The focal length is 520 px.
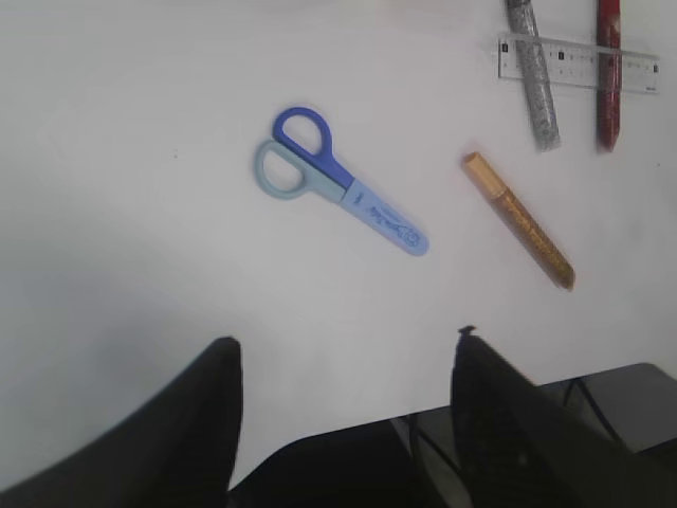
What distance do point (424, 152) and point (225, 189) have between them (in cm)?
12.8

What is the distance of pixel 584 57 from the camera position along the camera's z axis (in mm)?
366

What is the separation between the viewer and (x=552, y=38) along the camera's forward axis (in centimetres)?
35.1

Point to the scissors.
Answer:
(339, 193)

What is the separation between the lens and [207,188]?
270 mm

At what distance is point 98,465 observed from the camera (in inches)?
2.78

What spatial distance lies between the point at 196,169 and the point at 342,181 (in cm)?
8.0

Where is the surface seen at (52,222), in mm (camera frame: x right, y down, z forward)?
(-131, -6, 240)

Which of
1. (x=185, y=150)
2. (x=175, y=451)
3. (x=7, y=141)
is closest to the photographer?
(x=175, y=451)

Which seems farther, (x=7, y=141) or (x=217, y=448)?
(x=7, y=141)

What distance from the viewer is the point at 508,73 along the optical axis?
13.70 inches

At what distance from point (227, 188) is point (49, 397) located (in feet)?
0.424

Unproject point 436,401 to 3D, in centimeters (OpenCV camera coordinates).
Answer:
(6.4, 10.8, 34.3)

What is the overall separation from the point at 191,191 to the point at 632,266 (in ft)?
1.144

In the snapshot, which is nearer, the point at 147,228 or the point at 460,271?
the point at 147,228

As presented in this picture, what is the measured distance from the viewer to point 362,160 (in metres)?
0.308

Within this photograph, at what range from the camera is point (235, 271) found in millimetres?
279

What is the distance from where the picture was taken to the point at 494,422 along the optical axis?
3.67 inches
